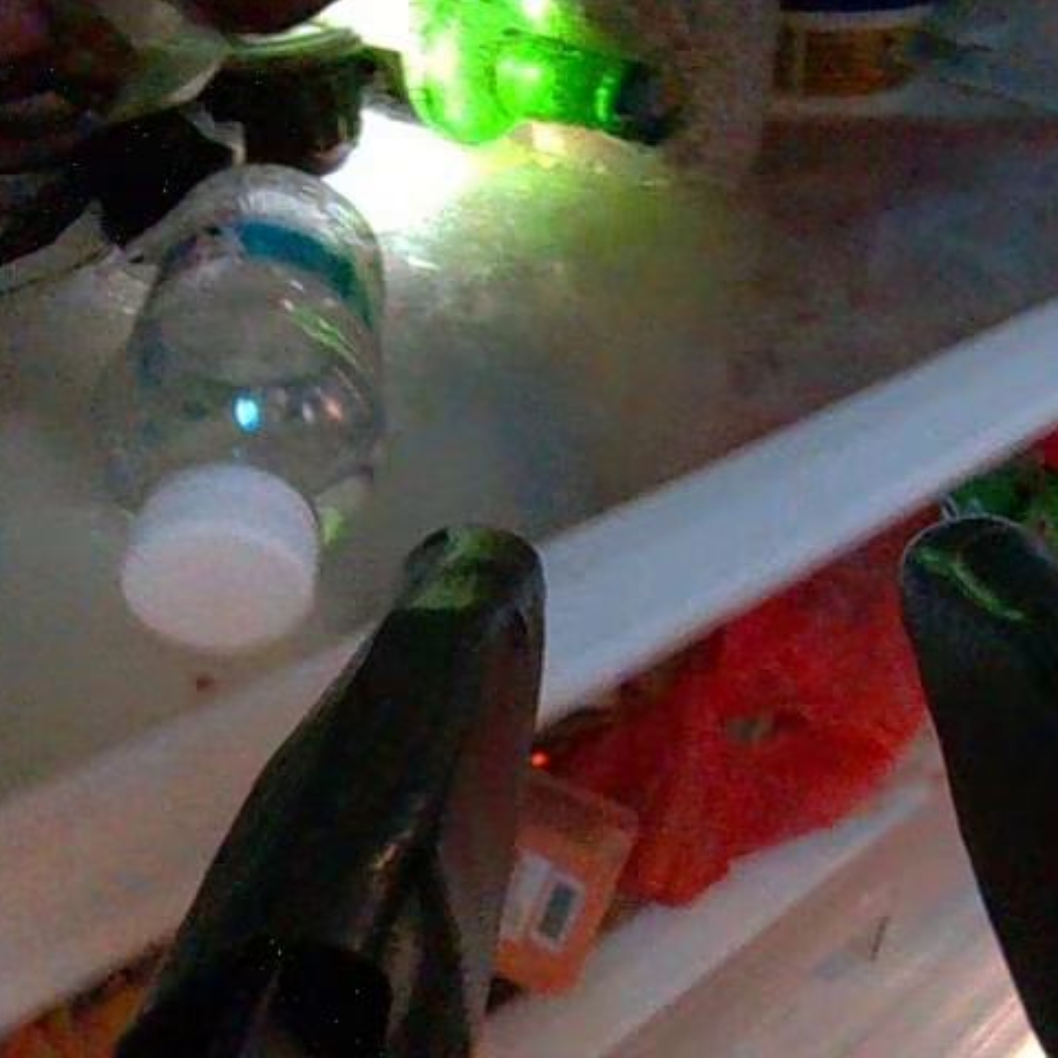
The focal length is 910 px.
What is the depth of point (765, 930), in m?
0.357
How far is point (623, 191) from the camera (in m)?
0.349
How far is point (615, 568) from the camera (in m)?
0.191
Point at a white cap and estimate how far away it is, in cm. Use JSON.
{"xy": [221, 555], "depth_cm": 15.1}
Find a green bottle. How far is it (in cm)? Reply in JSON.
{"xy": [487, 73], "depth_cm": 36.3}
